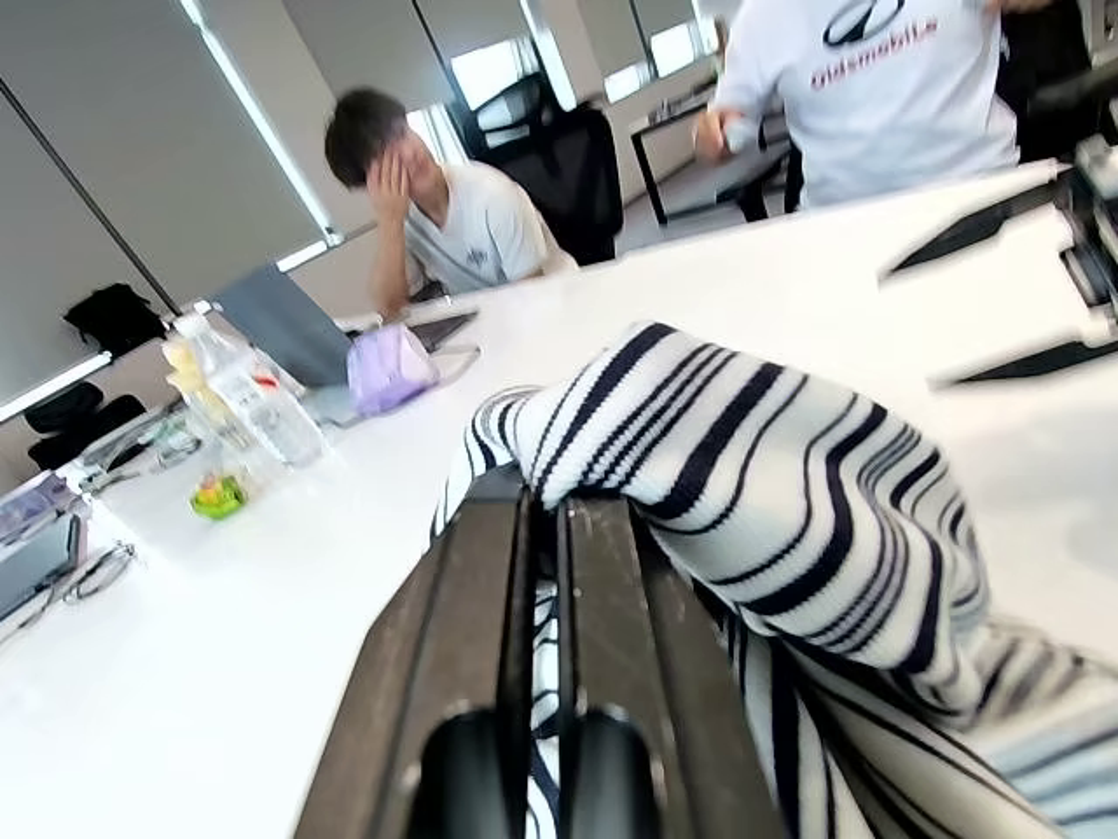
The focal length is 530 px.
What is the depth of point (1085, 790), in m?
0.147
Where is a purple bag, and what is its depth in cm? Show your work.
Location: (388, 364)
Edge pixels: (348, 383), (426, 352)
Size in the image = √((426 - 348)² + (383 - 352)²) = 84 px
Actual size ≈ 12.2 cm
Distance = focal length · actual size / size in the image = 530 · 12.2 / 84 = 77.0 cm
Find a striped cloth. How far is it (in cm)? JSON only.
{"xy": [767, 492], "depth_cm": 8.5}
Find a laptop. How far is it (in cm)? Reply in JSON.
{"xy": [308, 322], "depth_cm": 83.1}
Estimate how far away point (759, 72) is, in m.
1.023
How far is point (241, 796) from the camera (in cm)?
29.0
